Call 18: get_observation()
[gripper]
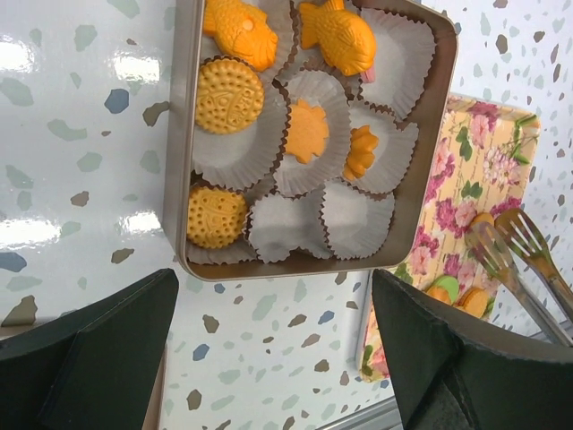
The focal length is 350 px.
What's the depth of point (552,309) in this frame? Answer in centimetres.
57.2
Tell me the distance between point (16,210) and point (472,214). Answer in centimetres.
41.0
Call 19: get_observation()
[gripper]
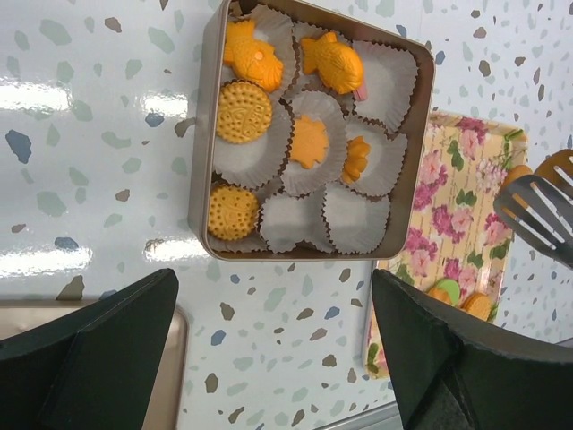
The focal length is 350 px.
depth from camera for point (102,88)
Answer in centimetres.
24.4
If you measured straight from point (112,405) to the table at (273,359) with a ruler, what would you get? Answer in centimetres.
27.0
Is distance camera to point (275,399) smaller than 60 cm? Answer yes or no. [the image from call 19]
yes
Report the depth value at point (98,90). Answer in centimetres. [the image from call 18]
20.2
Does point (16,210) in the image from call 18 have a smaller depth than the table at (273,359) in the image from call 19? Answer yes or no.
yes
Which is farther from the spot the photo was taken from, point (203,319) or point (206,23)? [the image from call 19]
point (203,319)
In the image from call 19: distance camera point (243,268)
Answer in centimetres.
31.5
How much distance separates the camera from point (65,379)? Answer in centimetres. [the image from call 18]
7.4
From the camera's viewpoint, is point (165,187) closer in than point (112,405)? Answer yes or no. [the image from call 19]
no
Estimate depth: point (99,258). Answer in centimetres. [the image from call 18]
22.7
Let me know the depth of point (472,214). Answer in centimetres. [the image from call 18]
39.1
